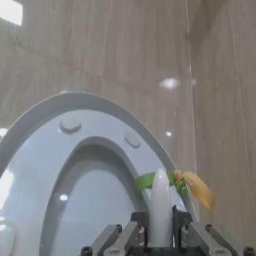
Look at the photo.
Q1. What depth does the camera see the spot at 92,165 at? [m]
A1. 0.513 m

Q2. depth from camera for the toilet brush handle at pixel 158,211
[m]
A2. 0.185 m

Q3. How far does the camera sit from the spot at 75,10? [m]
A3. 0.968 m

